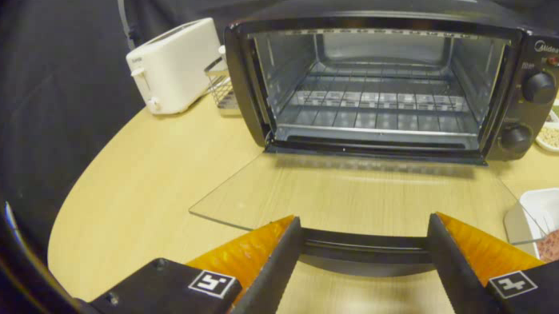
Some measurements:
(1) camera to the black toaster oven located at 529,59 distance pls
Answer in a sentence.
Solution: It's roughly 0.129 metres from the lens.
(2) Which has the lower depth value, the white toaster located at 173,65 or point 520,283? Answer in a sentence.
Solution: Point 520,283 sits closer.
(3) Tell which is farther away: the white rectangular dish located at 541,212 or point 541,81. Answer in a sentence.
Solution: The white rectangular dish located at 541,212 is more distant.
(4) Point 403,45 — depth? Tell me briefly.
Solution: Depth: 0.366 metres.
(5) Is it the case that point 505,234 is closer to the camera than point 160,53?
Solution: Yes
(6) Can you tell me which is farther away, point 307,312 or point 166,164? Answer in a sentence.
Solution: Point 166,164 lies farther out.
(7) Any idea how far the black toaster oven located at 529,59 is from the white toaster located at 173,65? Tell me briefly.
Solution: Close to 0.540 metres.
